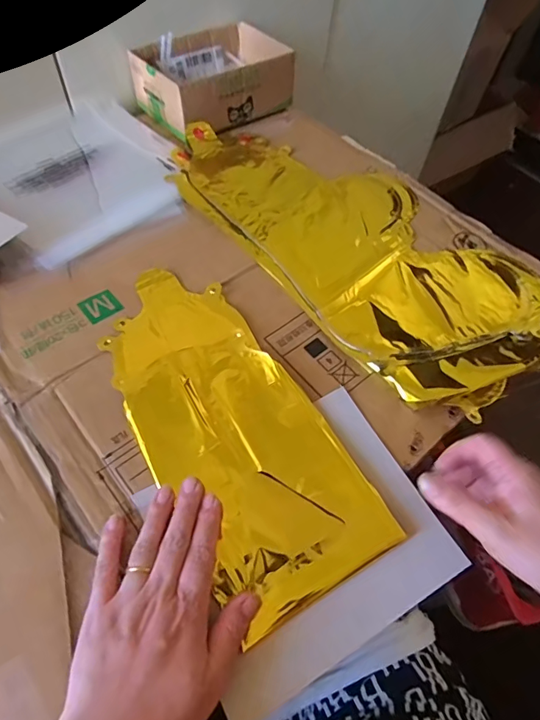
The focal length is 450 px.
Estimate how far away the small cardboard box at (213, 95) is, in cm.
62.7
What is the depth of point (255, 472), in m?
0.37
